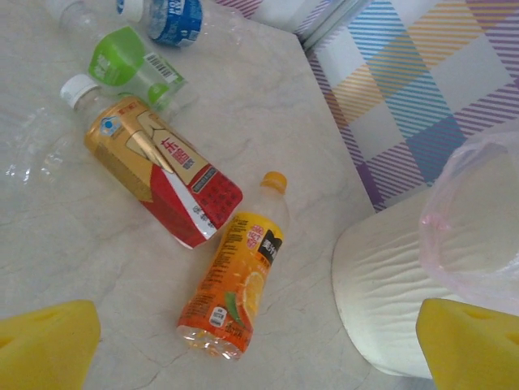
Suppose the gripper grabbed at its current spot and missed the thin pink liner at [478, 227]; from the camera's view, was the thin pink liner at [478, 227] to the left or right of the miss?

right

Gust hitting the thin pink liner at [478, 227] on its centre-facing side: would it move right or left in the photo?

right

Should the camera swing right or left to carry the cream bin at [389, 284] away from the centre of the view?

left

